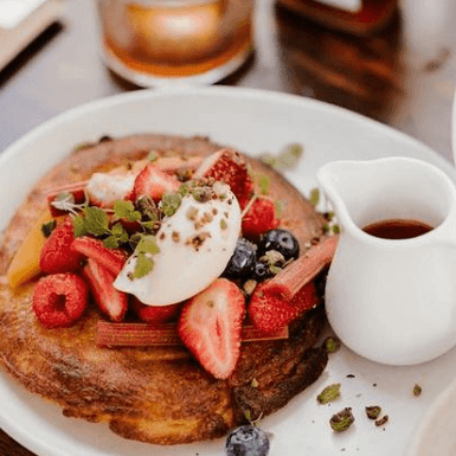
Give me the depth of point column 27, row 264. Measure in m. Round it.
~0.62 m
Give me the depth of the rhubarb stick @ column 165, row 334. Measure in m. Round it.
~0.60 m
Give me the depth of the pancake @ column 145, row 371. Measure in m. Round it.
~0.59 m
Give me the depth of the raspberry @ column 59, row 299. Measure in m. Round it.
~0.60 m
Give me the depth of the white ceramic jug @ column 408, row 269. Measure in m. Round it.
~0.59 m
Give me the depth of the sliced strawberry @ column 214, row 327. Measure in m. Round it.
~0.59 m
